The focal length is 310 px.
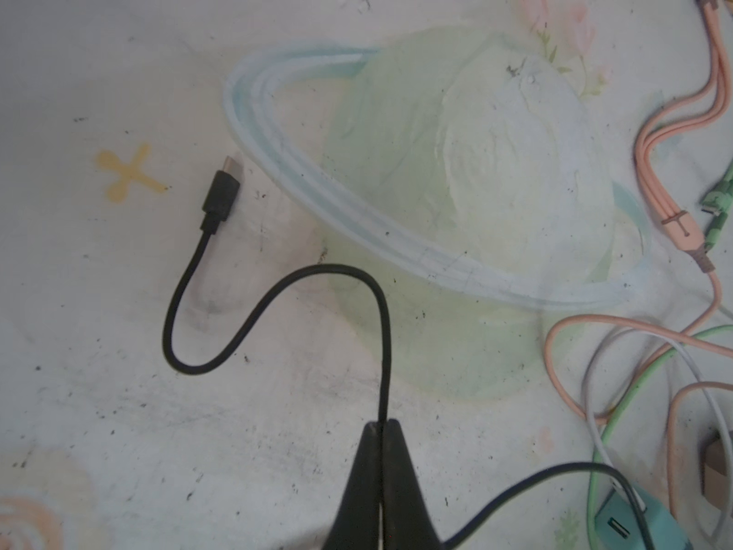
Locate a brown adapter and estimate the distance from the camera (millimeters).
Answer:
(718, 479), 223 millimeters

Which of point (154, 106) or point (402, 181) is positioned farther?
point (402, 181)

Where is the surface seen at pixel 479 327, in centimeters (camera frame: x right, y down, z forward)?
(6.4, 2.7, 17.1)

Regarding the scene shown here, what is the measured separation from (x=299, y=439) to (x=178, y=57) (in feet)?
0.521

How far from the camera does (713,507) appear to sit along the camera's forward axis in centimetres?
24.4

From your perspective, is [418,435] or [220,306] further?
[418,435]

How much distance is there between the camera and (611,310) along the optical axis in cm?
20.0

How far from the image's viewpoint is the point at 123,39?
0.393 ft

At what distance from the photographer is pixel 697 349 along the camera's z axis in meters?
0.230

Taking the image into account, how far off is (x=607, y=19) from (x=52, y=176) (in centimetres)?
30.7

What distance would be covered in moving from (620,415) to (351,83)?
0.251 metres

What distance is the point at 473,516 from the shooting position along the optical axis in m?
0.175

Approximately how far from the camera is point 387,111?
150mm

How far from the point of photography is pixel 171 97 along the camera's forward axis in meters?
0.125

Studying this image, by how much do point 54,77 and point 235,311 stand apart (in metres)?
0.101

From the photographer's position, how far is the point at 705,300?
0.230 meters

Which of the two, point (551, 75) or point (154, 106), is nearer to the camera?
point (154, 106)

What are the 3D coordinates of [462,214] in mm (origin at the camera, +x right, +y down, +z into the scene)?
(53, -31, 165)
